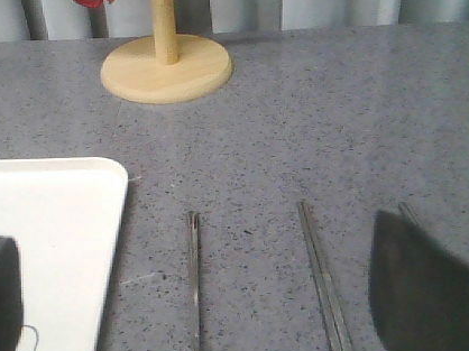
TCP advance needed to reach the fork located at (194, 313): 7.5 inches
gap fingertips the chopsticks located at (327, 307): 10.4 inches
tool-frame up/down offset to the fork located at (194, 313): 6.6 inches down
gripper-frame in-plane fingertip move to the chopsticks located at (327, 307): 3.3 inches to the right, 6.4 inches down
